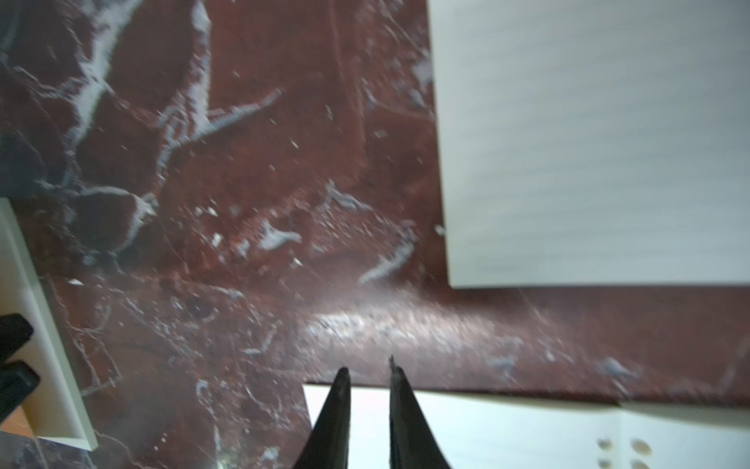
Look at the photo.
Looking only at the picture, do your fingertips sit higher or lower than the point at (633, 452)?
Higher
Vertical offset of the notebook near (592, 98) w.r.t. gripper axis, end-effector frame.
Up by 85 mm
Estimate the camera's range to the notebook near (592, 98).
91 mm
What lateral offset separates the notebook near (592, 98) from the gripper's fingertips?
Right by 76 mm
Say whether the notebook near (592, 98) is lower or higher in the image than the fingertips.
Higher
